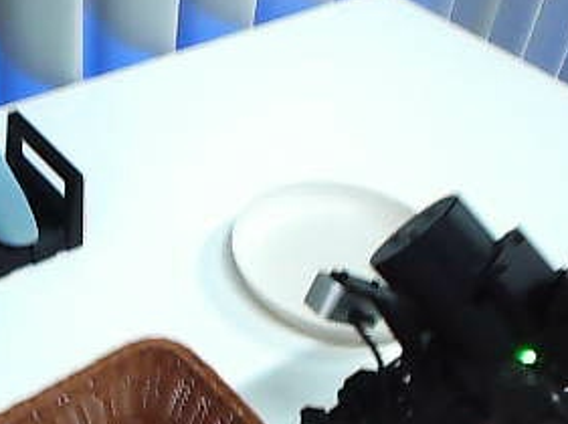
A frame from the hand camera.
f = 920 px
| the surface at 172,138 range from camera | 986 mm |
| depth at the surface at 65,271 | 796 mm |
| the surface at 93,229 / the surface at 225,144 distance | 205 mm |
| the surface at 188,221 z distance from camera | 877 mm |
| the surface at 465,170 depth value | 1021 mm |
